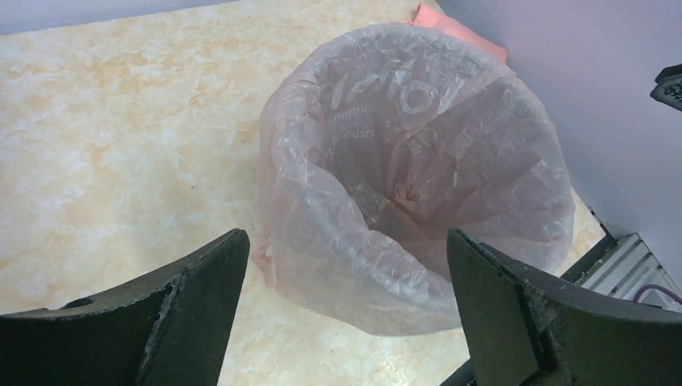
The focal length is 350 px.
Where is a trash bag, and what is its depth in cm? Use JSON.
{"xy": [410, 152], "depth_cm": 42.6}
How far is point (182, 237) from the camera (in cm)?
44.3
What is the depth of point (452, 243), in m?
0.142
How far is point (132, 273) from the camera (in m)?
0.410
